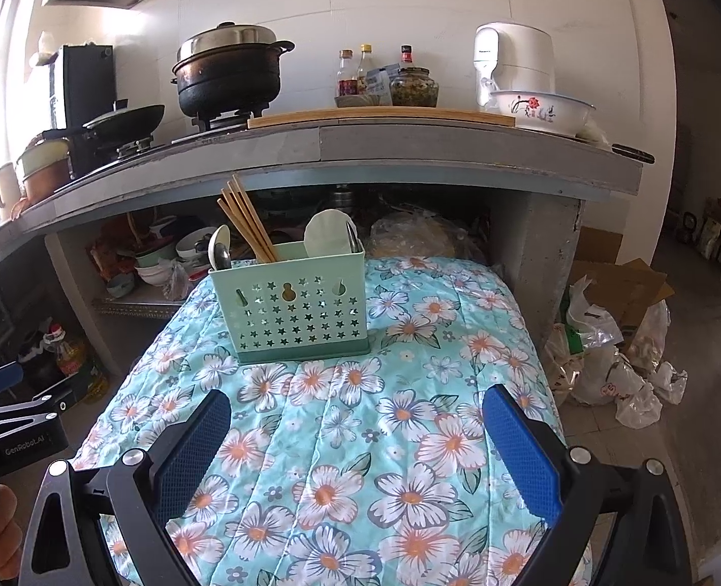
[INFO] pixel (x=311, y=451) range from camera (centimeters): 28.9
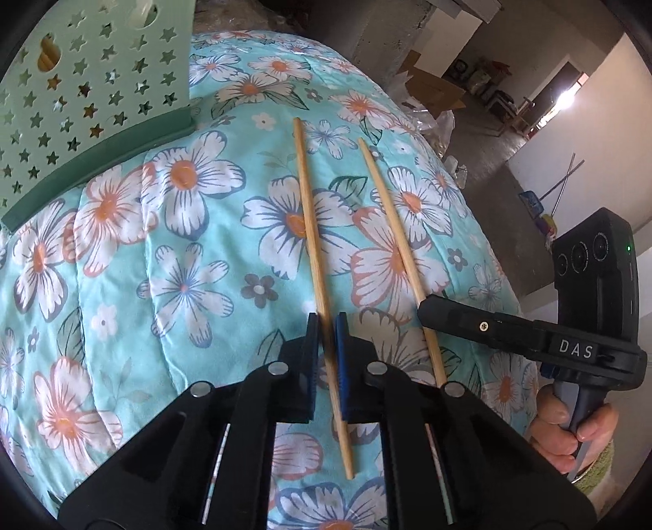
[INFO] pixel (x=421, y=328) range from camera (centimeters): 13.9
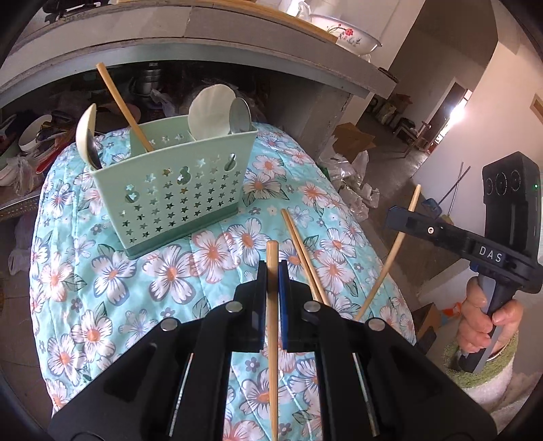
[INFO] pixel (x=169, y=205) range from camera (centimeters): 21.7
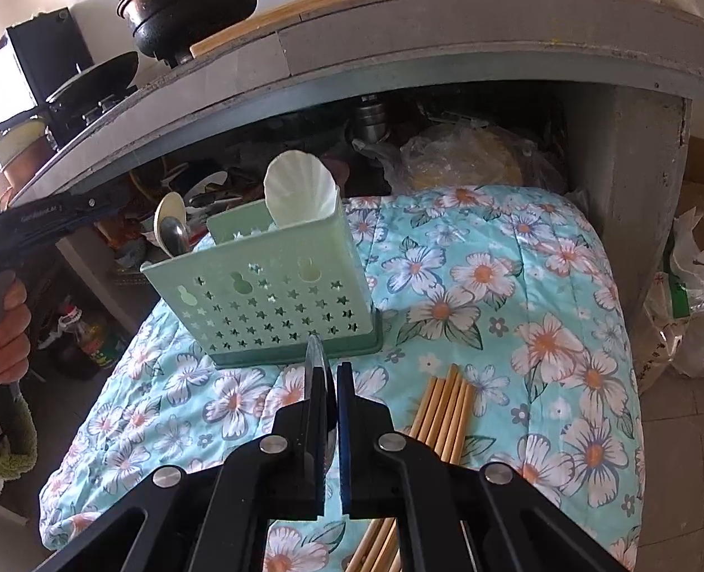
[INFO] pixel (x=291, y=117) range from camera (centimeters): 76.4
